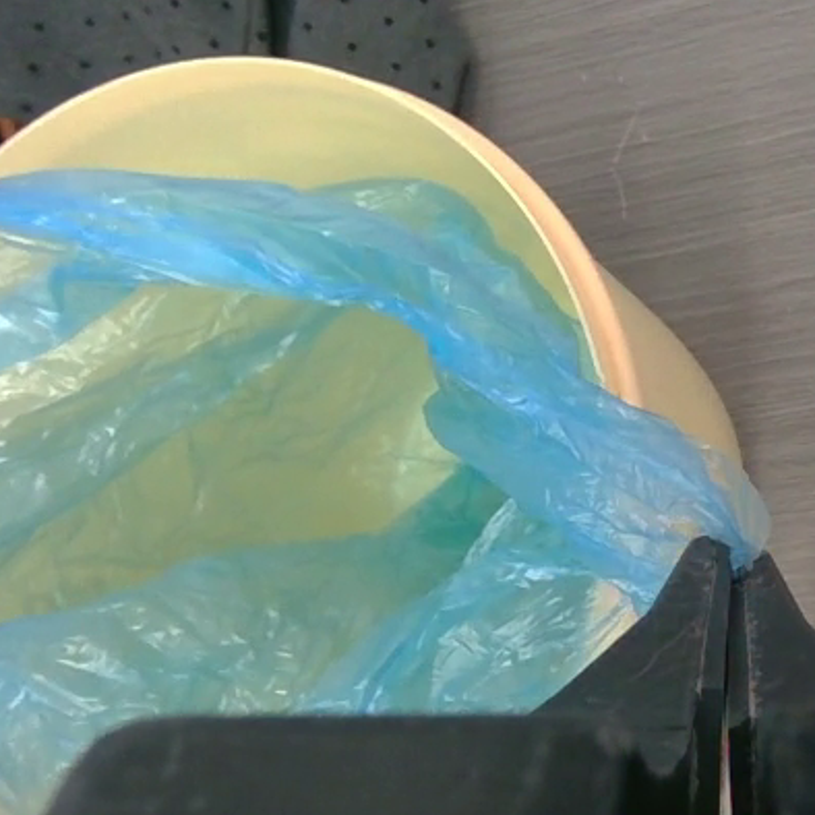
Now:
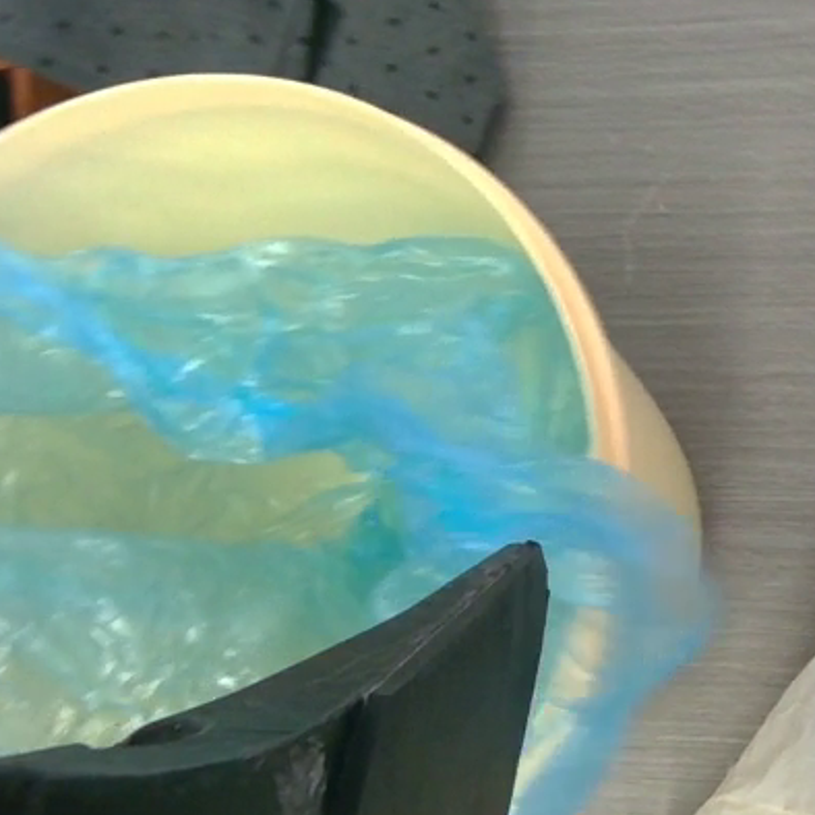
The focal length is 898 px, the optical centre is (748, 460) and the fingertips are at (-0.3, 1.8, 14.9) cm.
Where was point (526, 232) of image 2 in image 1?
[496, 164]
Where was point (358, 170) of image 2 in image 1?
[323, 138]
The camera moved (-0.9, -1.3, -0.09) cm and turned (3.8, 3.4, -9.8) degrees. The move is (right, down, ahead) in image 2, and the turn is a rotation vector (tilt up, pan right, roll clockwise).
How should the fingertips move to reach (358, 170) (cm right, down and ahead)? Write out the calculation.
In image 1: (323, 138)
Lens distortion: small
With the camera's turn undone = (323, 138) rotated by (-3.8, -3.4, 9.8) degrees = (324, 124)
Disparity in y = 124 - 170 = -46 px
Pixels from centre = 124 - 460 = -336 px
Depth = (focal length × move down - pixels from centre × move ahead) / disparity = (898 × (-1.3) - (-336) × (-0.09)) / (-46) = (-1167.4 - 30.24) / (-46) = -1197.64 / (-46) = 26.0 cm
Right of the camera = (x - centre x) × depth / focal length = (358 - 748) × 26.0 / 898 = -11.3 cm
Down from the camera = (y - centre y) × depth / focal length = (170 - 460) × 26.0 / 898 = -8.4 cm
Offset = (right, down, depth) - fingertips = (-11.3, -8.4, 26.0) - (-0.3, 1.8, 14.9) = (-11.0, -10.2, 11.1) cm
Is that point where the fingertips would close? no
